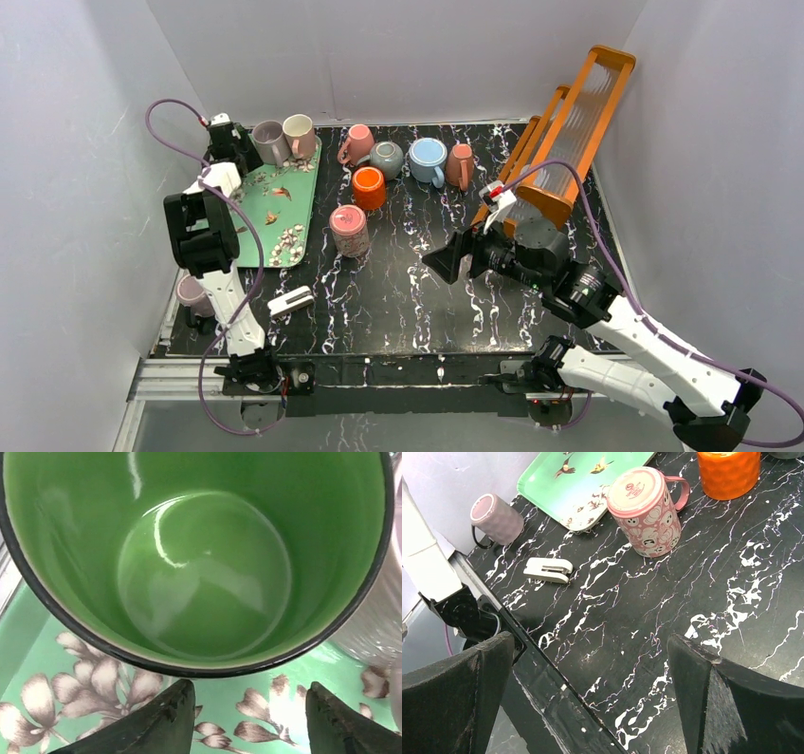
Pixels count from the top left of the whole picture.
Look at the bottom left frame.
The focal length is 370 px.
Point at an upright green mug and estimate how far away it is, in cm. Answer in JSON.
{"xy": [190, 548], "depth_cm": 16.0}
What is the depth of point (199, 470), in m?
0.150
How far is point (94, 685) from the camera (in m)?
0.190
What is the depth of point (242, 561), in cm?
16.1
